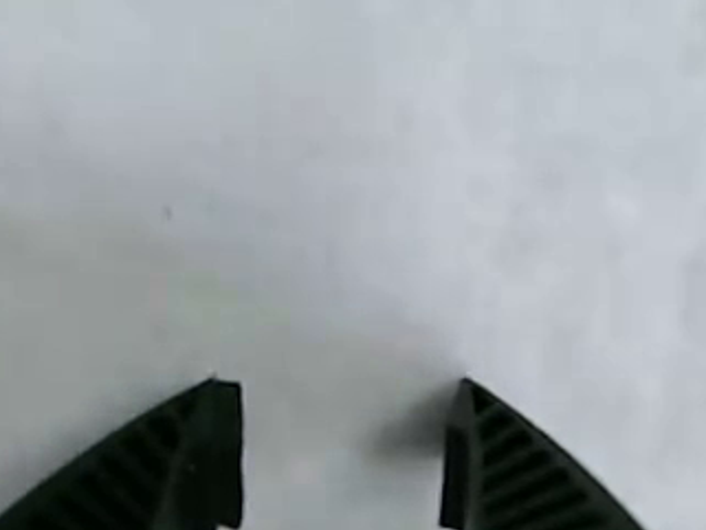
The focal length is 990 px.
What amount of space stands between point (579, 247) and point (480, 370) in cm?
1.9

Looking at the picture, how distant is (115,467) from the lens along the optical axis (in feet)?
0.35

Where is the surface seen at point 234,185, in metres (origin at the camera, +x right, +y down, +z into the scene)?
(-0.014, -0.010, 0.119)

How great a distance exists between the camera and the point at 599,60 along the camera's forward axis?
11.7 centimetres

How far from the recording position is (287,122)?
0.12m

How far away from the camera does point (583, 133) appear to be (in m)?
0.12

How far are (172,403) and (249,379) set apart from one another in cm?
1.0

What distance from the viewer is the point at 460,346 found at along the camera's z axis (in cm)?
12.3

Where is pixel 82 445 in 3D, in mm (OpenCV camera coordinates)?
(-34, 23, 125)

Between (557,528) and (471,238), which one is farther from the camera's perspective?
(471,238)

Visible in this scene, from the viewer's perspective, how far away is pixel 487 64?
117mm

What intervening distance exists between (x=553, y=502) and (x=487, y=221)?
0.113ft

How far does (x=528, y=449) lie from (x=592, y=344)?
0.02 meters

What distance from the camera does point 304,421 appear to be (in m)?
0.12

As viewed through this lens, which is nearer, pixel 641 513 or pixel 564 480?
pixel 564 480

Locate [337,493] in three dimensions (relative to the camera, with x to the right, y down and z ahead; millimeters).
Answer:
(-2, 29, 126)

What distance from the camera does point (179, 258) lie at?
0.395 feet

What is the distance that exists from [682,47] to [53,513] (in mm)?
86

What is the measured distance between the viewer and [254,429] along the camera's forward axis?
0.408 ft

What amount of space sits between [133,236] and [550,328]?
0.171 feet

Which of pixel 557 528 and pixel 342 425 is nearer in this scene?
pixel 557 528
